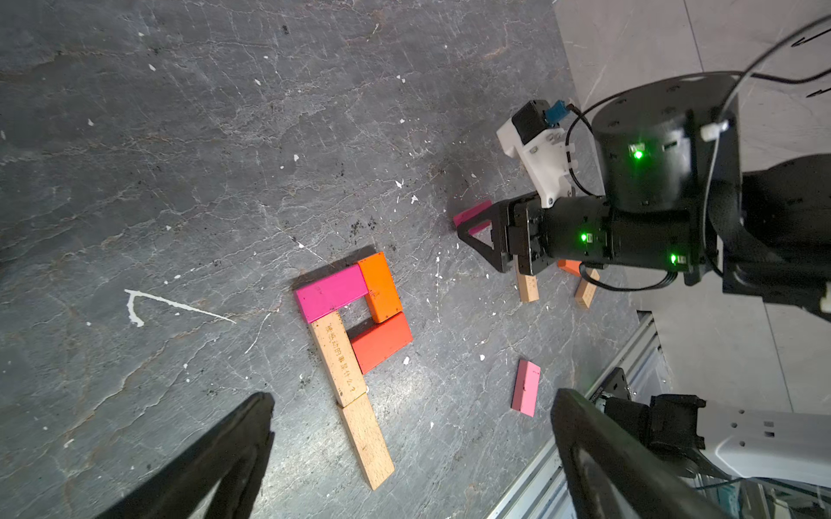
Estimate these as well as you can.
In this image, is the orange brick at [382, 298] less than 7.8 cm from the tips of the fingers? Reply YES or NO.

NO

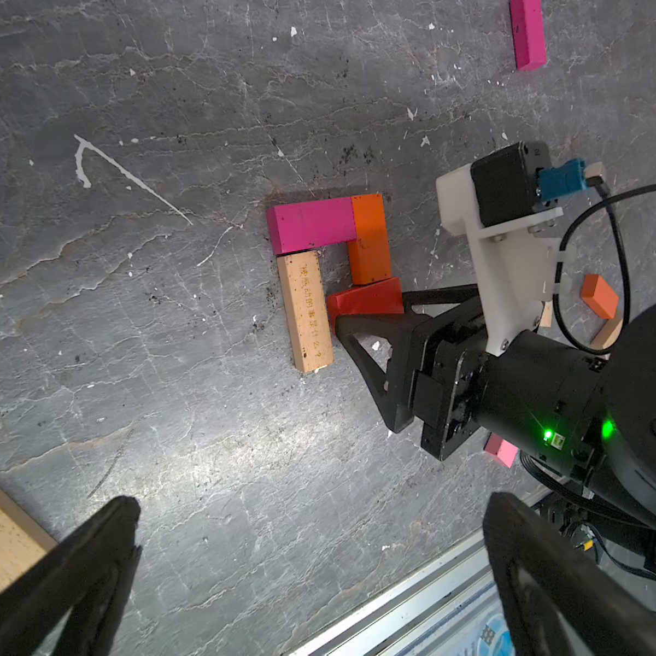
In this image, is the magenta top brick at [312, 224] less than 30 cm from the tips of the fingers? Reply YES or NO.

YES

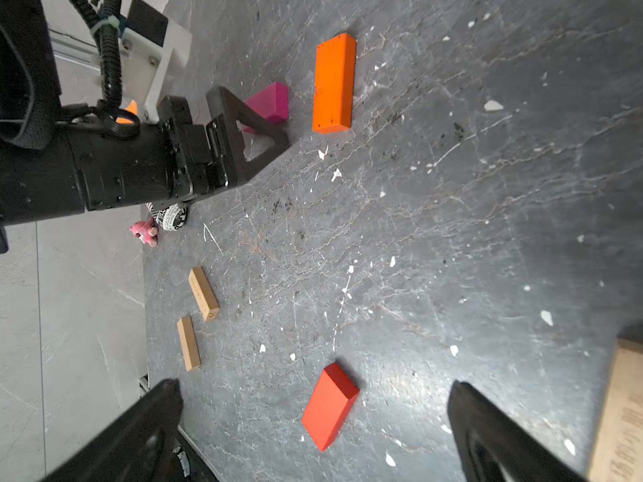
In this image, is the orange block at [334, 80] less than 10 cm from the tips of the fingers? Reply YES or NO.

NO

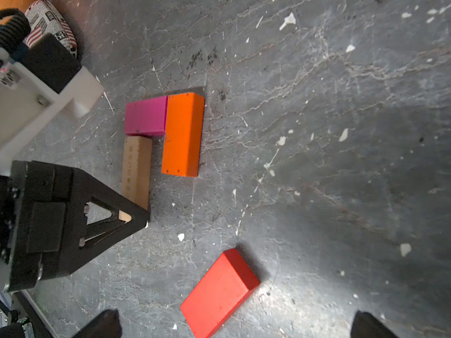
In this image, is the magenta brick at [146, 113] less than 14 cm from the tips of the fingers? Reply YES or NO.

NO

